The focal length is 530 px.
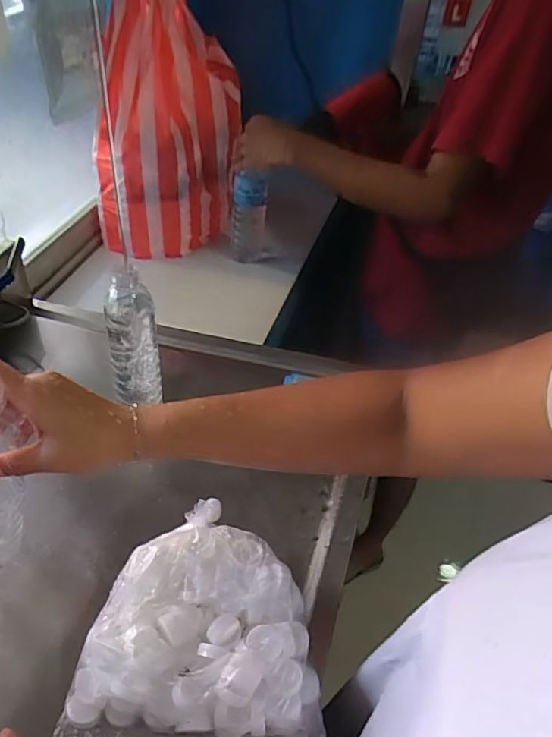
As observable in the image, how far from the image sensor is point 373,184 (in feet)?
2.967

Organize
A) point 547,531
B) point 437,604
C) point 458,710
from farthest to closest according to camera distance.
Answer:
1. point 437,604
2. point 547,531
3. point 458,710

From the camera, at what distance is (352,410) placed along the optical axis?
1.394 ft

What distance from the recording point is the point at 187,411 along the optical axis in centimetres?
41.2

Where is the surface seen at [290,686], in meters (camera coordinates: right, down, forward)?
(0.014, 0.268, 0.404)

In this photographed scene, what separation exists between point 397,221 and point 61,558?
71.3cm

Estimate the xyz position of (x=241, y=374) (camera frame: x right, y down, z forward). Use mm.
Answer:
(-59, 21, 831)

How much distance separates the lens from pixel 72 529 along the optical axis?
565 mm

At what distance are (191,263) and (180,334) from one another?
0.297m

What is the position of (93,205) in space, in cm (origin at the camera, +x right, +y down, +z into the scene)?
(-36.7, -29.6, 111.1)

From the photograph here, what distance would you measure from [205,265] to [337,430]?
764 millimetres

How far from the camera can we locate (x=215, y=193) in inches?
45.90

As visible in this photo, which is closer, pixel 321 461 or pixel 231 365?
pixel 321 461

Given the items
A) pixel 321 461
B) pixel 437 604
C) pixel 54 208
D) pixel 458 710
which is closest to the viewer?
pixel 458 710

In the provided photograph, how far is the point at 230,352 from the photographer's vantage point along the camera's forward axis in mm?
841

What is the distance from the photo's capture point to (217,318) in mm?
1090

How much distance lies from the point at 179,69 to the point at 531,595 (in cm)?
102.6

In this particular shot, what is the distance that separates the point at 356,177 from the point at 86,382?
1.702ft

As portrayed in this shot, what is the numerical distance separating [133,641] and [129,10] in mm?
958

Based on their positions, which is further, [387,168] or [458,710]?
[387,168]

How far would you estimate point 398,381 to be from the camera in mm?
440

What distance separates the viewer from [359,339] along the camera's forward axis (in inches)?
53.55

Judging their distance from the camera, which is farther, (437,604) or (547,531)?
(437,604)
